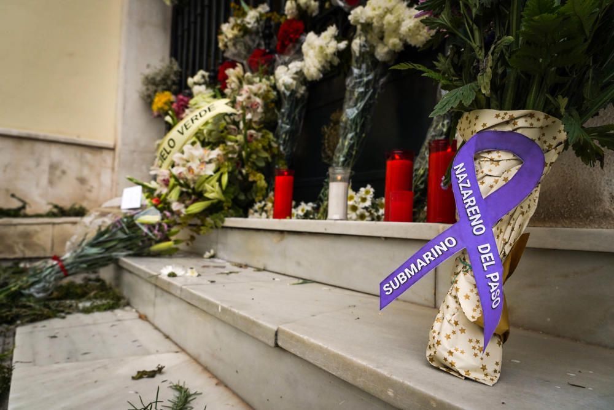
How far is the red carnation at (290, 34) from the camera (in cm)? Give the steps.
Opposite edges: (300, 19), (277, 53)
Actual size ≈ 26.0 cm
Size in pixels = √((300 - 277)² + (53 - 19)²) = 41 px
Focal length ≈ 370 px
Depth = focal length × actual size / size in pixels = 370 × 26.0 / 41 = 234.6 cm
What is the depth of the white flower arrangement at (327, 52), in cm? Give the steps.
Opposite edges: (312, 31), (312, 81)
Actual size ≈ 28.2 cm
Size in pixels = 81 - 31 = 50 px
Depth = focal length × actual size / size in pixels = 370 × 28.2 / 50 = 208.7 cm
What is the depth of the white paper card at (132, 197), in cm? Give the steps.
Opposite edges: (131, 186), (131, 209)
Actual size ≈ 16.9 cm
Size in pixels = 209 - 186 = 23 px
Depth = focal length × actual size / size in pixels = 370 × 16.9 / 23 = 271.9 cm
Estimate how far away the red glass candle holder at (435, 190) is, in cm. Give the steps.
Opposite edges: (441, 139), (441, 223)
Actual size ≈ 27.2 cm
Size in pixels = 223 - 139 = 84 px
Depth = focal length × actual size / size in pixels = 370 × 27.2 / 84 = 119.8 cm
